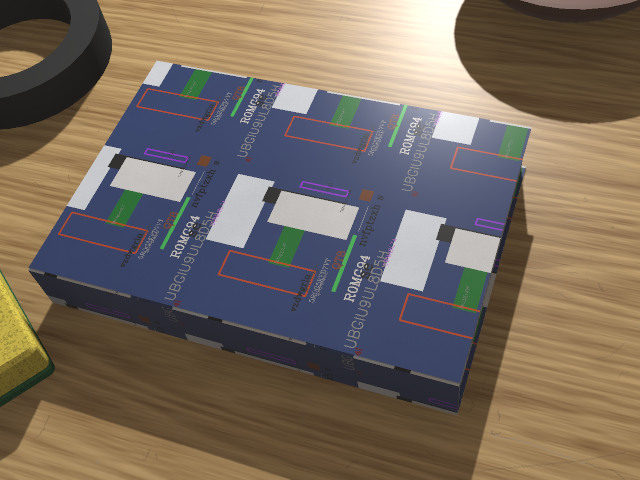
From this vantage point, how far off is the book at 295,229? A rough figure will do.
Roughly 0.38 meters.
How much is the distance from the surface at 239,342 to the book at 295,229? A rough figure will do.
Roughly 0.06 meters.
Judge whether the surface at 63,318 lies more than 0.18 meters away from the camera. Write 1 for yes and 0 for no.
1
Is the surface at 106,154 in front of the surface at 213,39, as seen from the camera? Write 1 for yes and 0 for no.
1
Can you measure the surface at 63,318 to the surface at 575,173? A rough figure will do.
Roughly 0.26 meters.
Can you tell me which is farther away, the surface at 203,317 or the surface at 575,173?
The surface at 575,173.
